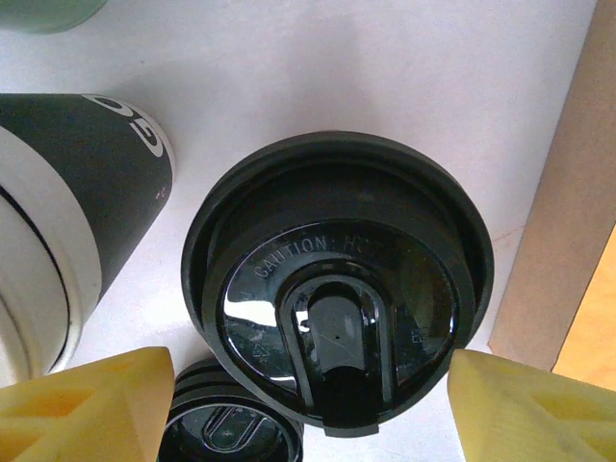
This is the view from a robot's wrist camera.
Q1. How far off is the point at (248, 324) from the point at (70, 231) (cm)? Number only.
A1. 5.1

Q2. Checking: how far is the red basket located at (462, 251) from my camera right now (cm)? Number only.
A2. red basket not found

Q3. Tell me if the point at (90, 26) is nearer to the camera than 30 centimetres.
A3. yes

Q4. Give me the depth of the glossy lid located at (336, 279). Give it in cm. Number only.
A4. 8.9

